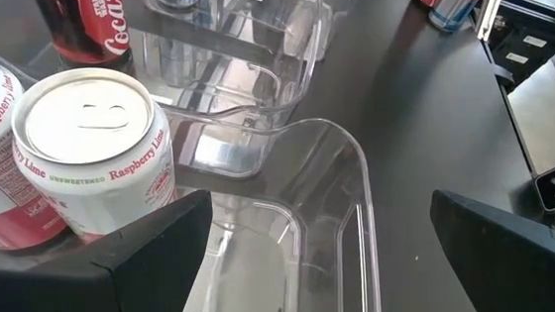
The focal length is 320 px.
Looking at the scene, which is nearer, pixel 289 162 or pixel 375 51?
pixel 289 162

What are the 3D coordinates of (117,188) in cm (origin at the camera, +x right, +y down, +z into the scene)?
(-7.2, 1.5, 14.7)

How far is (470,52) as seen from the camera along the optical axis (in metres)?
0.482

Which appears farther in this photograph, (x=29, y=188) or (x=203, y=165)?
(x=203, y=165)

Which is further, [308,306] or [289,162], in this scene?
[289,162]

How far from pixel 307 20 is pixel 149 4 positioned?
20.0cm

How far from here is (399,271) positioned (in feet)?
0.859

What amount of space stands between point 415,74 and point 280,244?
0.994 ft

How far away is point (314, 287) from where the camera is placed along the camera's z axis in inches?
9.52

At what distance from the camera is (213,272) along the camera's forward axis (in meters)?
0.235

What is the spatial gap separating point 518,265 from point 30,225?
0.240 meters

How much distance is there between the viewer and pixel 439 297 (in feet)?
0.840

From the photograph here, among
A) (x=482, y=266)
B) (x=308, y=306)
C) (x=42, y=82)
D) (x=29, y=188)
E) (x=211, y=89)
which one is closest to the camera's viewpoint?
(x=482, y=266)

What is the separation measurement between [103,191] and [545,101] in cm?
239.3

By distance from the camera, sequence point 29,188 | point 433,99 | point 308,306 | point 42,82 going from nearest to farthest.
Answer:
1. point 42,82
2. point 29,188
3. point 308,306
4. point 433,99

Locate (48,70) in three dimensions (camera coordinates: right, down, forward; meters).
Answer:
(-0.210, -0.078, 0.302)

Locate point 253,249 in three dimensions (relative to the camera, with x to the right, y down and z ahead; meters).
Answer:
(-0.018, 0.072, 0.249)

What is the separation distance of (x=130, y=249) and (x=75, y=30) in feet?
0.912

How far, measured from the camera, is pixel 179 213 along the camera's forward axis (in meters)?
0.088

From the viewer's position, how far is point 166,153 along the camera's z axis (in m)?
0.166

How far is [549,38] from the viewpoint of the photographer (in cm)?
58.6

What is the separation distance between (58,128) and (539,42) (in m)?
0.789

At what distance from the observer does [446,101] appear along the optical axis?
1.315 feet
